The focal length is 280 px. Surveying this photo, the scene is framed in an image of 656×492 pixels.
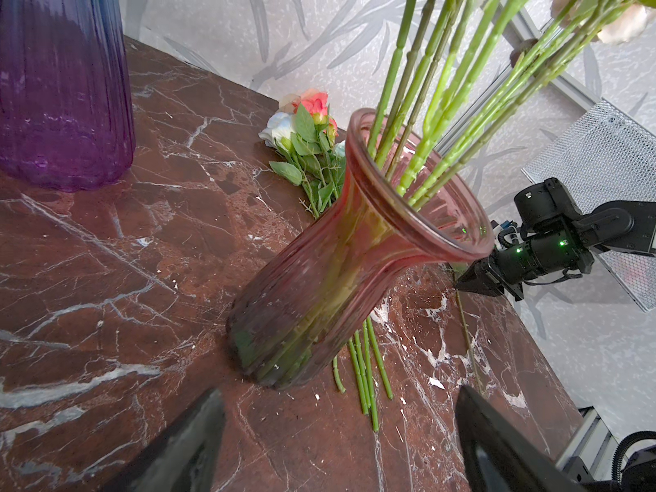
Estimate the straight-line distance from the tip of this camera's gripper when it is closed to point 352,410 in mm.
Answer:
224

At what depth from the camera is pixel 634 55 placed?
0.564 meters

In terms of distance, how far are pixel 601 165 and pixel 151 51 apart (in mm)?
893

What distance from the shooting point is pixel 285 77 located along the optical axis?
59.2 centimetres

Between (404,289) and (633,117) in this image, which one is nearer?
(404,289)

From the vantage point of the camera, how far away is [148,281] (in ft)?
0.840

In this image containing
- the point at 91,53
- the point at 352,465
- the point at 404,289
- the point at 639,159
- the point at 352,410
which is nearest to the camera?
the point at 91,53

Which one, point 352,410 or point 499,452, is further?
point 352,410

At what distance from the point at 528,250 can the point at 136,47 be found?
67.8 centimetres

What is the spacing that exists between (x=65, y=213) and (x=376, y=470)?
1.181ft

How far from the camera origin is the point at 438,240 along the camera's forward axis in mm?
116

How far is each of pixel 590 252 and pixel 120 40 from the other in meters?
0.591

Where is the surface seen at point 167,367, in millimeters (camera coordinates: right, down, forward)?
(-128, 91, 227)

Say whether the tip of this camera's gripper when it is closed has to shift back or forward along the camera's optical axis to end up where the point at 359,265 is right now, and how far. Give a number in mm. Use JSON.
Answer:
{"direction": "forward", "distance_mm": 66}

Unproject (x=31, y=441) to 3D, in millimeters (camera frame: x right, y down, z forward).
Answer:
(-176, 109, 173)

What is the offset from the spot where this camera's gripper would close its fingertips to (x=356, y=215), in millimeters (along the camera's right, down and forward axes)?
(12, -66, 50)

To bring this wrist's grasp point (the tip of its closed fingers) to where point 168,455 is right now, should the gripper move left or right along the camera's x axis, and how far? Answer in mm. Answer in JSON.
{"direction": "left", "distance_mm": 41}

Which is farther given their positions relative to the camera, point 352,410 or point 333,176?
point 333,176

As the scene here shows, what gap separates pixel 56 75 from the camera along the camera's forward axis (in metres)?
0.199

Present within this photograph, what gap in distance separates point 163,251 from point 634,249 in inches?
21.48

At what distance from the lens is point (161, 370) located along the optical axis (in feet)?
0.734

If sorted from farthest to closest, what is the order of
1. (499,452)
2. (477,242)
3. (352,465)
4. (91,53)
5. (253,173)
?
(253,173) > (352,465) > (91,53) > (477,242) > (499,452)

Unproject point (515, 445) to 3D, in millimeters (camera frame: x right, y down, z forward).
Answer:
(45, 45, 65)

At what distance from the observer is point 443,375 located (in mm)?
389

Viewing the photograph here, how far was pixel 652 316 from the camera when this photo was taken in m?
0.520

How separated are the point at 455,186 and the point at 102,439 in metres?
0.276

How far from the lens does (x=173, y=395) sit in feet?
0.719
